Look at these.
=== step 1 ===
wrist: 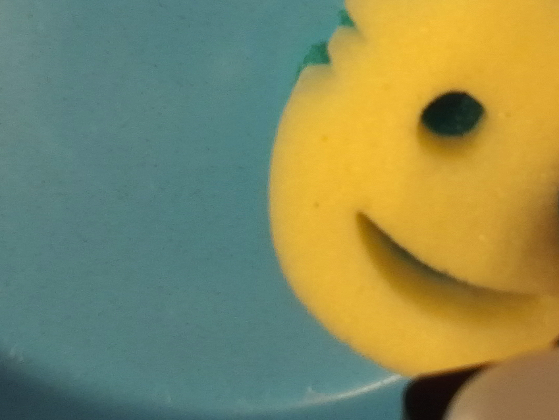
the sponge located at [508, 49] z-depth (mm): 137
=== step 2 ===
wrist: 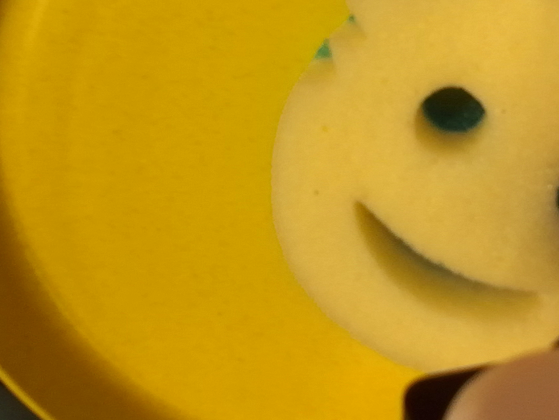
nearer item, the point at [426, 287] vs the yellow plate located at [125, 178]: point at [426, 287]
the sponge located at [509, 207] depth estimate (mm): 150
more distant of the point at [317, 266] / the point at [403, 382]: point at [403, 382]
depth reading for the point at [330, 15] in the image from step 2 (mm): 177
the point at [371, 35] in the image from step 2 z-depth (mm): 144
